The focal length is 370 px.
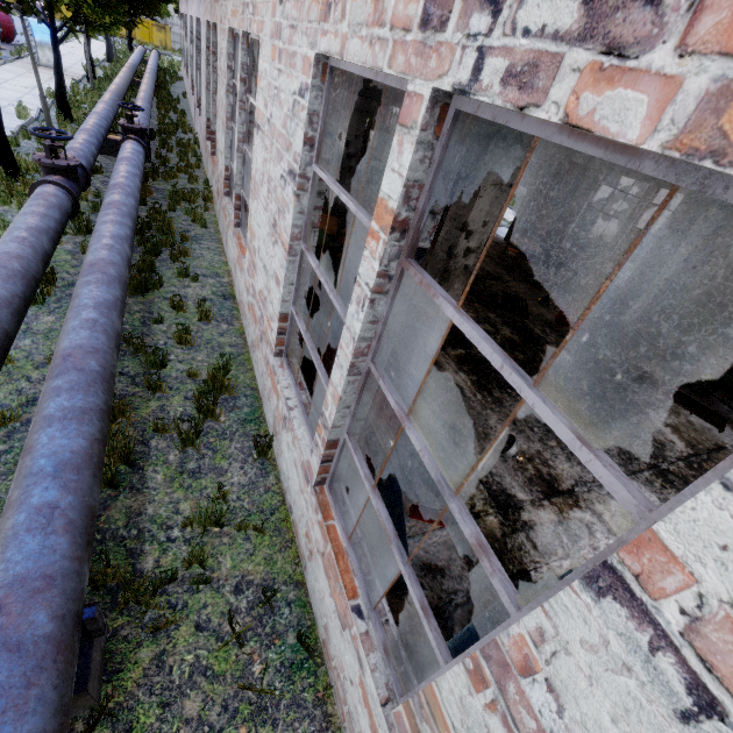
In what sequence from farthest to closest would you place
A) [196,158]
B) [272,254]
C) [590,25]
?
[196,158]
[272,254]
[590,25]

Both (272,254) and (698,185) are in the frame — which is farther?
(272,254)

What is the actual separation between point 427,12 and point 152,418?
16.8ft

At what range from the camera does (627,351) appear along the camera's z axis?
10.4 m

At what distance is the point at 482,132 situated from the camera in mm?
5147

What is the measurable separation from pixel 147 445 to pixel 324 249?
4.35m

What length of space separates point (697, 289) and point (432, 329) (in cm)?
889

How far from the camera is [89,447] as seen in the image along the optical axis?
3203 mm

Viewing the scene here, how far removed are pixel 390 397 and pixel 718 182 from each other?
69.6 inches

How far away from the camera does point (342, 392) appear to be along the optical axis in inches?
111

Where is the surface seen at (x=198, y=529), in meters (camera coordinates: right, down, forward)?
(-1.84, 1.79, 4.06)

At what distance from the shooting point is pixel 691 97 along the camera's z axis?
33.6 inches

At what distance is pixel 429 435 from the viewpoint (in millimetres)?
5984

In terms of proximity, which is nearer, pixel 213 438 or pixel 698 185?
pixel 698 185

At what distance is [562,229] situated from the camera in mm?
14440

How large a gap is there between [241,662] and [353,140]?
11078 mm

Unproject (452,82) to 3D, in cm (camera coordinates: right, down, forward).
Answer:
(36, -119, 157)

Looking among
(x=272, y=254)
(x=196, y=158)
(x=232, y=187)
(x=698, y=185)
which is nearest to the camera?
(x=698, y=185)

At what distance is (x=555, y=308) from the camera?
11.9m

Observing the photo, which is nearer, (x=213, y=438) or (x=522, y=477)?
(x=213, y=438)

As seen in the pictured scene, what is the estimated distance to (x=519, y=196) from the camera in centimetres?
2771

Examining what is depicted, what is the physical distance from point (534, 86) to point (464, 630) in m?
3.82

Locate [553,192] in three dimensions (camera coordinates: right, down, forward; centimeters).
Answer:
(736, -685, 1473)
